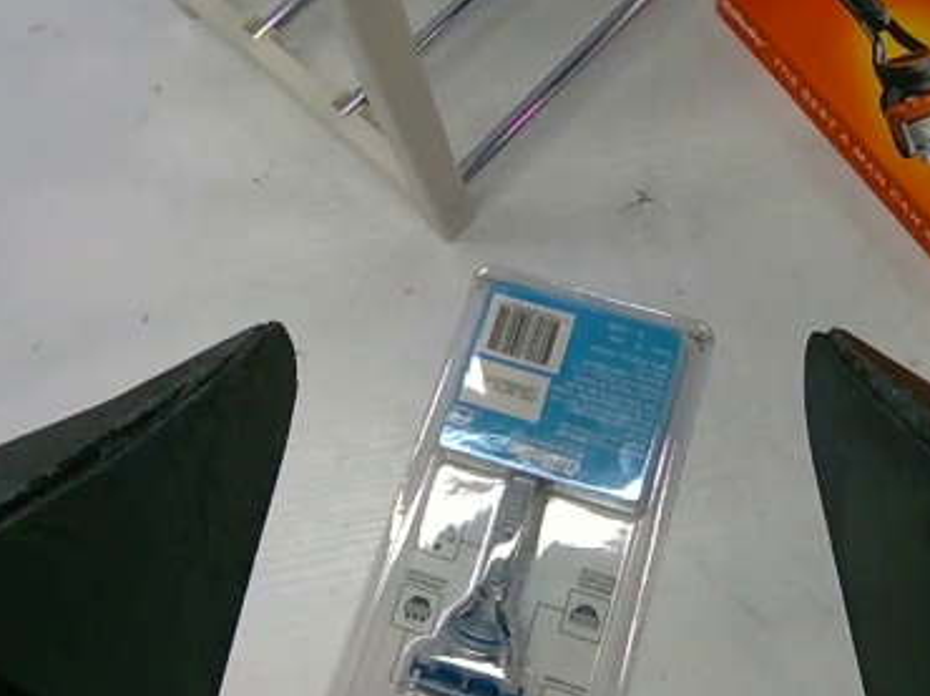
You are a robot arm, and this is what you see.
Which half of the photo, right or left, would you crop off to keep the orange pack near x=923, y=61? left
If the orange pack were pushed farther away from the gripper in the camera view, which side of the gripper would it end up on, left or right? right
